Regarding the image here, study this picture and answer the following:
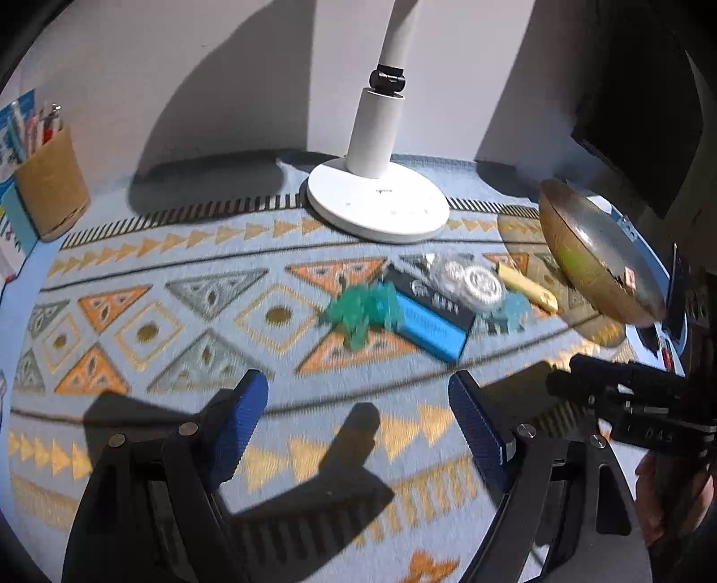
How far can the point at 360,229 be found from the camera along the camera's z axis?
0.239 metres

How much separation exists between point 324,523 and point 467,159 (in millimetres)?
486

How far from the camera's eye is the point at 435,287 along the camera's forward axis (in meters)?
0.210

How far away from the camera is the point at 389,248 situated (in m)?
0.247

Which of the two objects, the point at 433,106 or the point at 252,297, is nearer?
the point at 252,297

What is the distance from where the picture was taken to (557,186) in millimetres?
321

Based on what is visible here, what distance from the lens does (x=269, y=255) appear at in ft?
0.714

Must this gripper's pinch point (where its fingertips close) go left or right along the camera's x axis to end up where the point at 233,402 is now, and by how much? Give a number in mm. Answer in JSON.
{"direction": "left", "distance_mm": 43}

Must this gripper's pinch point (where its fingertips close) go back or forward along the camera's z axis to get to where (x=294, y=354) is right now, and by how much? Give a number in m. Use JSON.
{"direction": "forward", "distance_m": 0.039}

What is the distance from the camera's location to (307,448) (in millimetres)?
135

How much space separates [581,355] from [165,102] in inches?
19.78

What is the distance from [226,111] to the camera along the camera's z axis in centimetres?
24.5

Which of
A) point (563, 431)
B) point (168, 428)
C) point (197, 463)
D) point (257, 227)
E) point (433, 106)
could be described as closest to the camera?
point (197, 463)

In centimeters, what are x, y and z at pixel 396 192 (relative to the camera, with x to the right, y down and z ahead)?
(4.5, -11.6, 28.1)

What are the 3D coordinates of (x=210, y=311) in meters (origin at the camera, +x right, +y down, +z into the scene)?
(-0.102, 0.008, 0.176)

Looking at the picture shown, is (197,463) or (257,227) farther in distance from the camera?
(257,227)

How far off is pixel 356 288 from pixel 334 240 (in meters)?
0.074

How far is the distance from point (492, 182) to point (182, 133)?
47.3 cm

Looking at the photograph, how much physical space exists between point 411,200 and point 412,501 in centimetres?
27.0

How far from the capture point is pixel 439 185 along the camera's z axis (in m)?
0.353

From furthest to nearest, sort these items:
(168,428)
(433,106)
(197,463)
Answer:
(433,106) → (168,428) → (197,463)

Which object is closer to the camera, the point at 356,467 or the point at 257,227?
the point at 356,467

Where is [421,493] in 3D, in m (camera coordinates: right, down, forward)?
(0.037, 0.111, 0.126)

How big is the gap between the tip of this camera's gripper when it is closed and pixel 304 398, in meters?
0.044

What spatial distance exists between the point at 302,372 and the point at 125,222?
0.258 meters

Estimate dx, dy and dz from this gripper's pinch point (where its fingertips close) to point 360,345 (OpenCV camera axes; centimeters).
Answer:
(0.4, -0.4, 5.1)

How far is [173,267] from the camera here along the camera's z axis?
0.192 m
